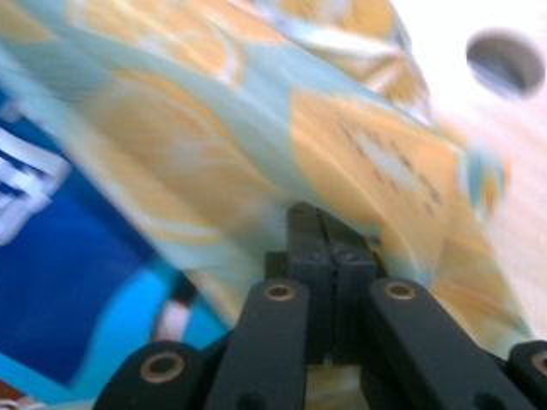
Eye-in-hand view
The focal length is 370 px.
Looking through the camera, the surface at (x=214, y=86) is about 11.0 cm away.
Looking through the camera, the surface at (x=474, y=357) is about 5.2 cm away.
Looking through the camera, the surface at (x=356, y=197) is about 9.5 cm away.
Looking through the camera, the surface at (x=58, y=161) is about 12.2 cm away.
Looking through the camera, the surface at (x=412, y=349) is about 5.4 cm away.
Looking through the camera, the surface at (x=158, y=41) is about 11.7 cm away.
